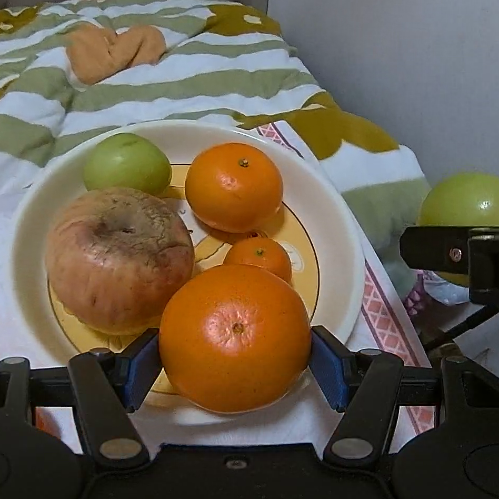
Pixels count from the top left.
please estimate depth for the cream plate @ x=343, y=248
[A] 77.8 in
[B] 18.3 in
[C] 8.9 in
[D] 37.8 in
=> C
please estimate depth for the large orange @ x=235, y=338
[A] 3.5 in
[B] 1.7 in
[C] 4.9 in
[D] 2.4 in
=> C
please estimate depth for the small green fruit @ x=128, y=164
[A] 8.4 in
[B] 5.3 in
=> A
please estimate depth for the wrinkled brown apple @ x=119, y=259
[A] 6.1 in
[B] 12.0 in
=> A
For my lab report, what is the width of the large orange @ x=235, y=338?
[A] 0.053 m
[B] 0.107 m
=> A
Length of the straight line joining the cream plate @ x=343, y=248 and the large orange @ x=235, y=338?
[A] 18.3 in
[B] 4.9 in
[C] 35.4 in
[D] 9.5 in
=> B
